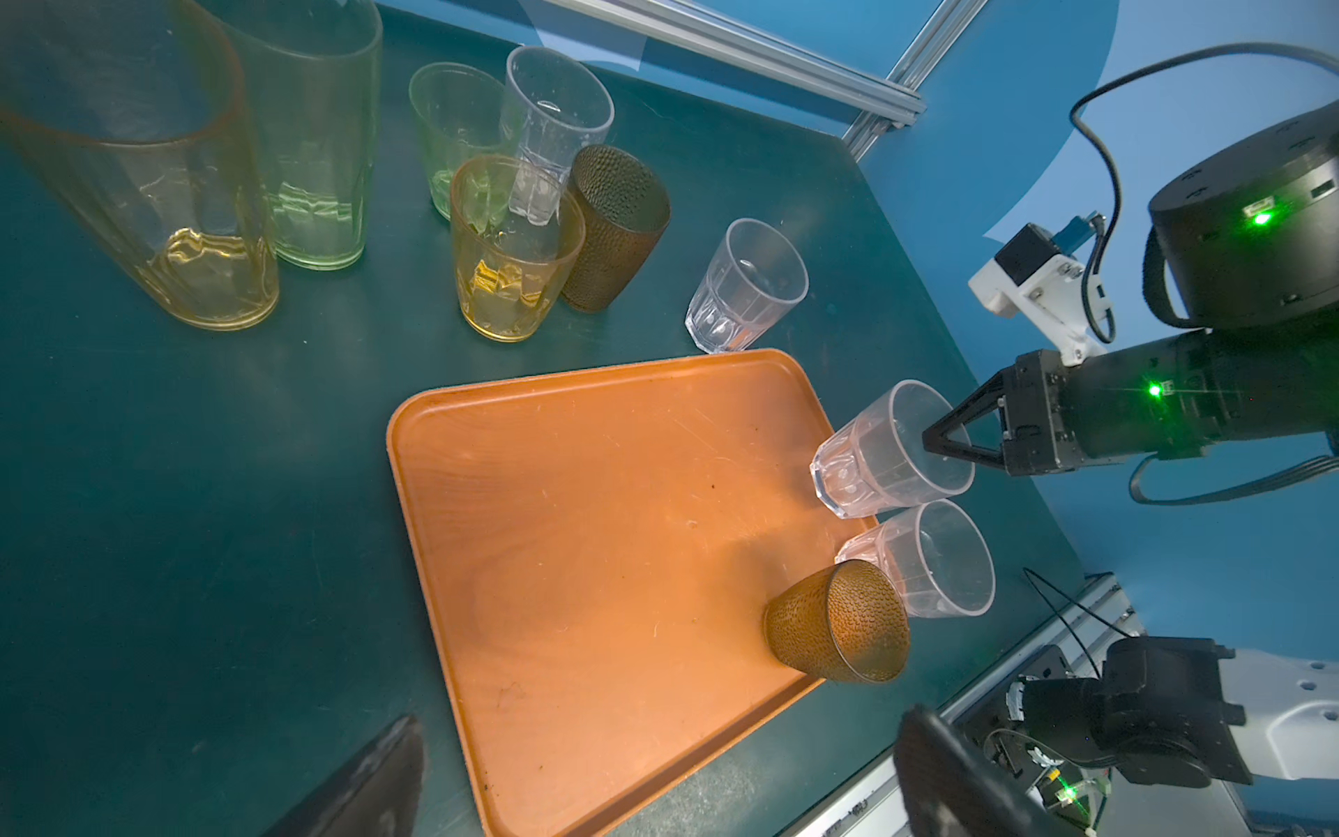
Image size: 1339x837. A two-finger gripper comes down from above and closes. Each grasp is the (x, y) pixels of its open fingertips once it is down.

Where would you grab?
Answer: [[817, 557], [854, 702]]

